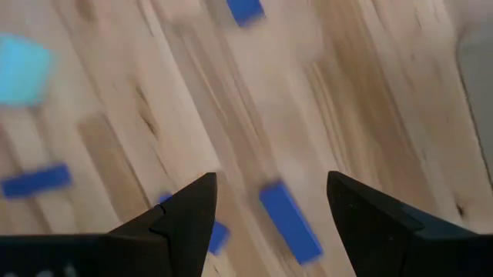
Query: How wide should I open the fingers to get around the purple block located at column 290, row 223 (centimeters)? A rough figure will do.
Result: around 3 centimeters
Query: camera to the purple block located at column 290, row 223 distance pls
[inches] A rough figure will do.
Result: around 9 inches
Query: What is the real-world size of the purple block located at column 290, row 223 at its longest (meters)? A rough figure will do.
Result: around 0.08 meters
